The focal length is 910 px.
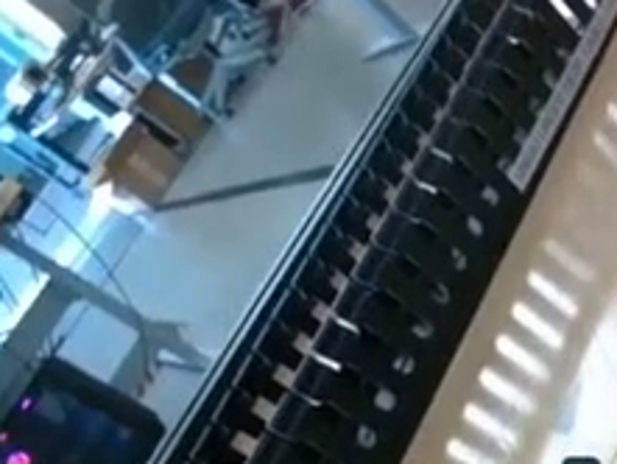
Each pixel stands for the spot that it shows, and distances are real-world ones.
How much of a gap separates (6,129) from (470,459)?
3573mm

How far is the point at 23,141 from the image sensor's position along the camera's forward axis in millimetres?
3651

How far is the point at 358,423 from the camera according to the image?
0.960 ft

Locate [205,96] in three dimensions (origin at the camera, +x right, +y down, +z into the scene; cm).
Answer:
(-37.7, -51.9, 383.4)

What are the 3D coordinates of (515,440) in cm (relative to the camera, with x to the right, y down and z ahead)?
(6.0, 6.1, 25.6)

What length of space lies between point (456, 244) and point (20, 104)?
139.05 inches

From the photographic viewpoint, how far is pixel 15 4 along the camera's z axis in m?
3.678

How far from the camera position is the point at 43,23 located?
3694mm

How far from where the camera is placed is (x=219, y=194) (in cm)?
356.5

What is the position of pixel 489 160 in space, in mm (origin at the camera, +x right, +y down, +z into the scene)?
(67, -26, 332)

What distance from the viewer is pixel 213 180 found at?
3.610 meters

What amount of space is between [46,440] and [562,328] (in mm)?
2434

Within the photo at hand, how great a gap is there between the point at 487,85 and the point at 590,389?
0.448 ft

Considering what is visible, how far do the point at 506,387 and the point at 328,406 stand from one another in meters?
0.058

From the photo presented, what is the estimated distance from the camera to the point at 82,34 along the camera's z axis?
3727 mm

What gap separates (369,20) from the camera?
378.7 centimetres

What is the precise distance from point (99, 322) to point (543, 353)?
119.76 inches

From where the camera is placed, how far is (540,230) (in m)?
0.318
